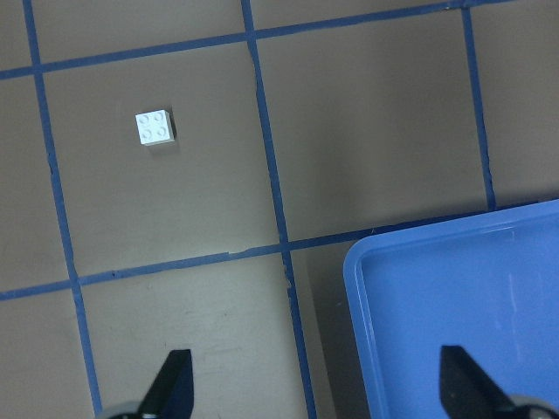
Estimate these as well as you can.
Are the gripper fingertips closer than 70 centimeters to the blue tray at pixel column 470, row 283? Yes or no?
yes

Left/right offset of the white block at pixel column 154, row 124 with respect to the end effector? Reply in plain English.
Taken left-right from the claw, the white block at pixel column 154, row 124 is located 15.1 centimeters to the left.

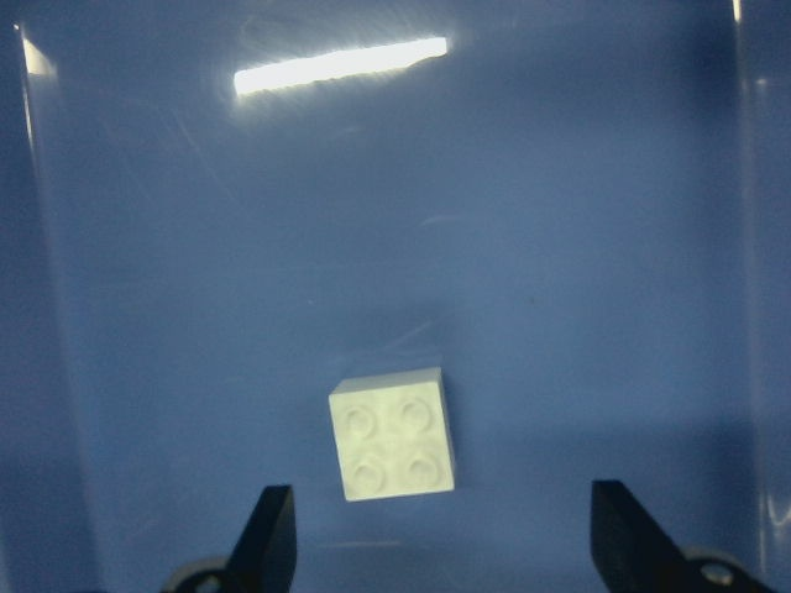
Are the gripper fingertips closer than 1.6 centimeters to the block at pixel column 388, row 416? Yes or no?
no

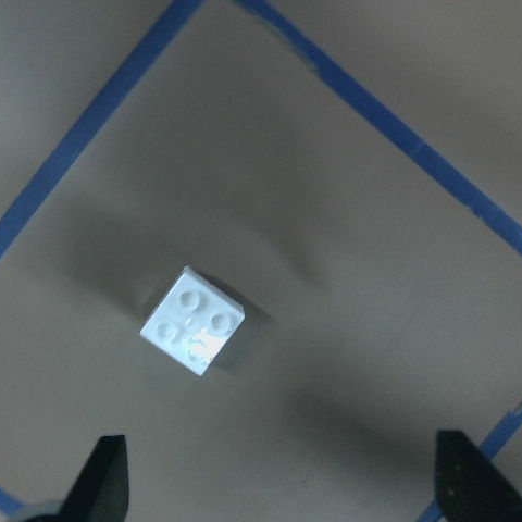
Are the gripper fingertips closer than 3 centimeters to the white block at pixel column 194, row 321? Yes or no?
no

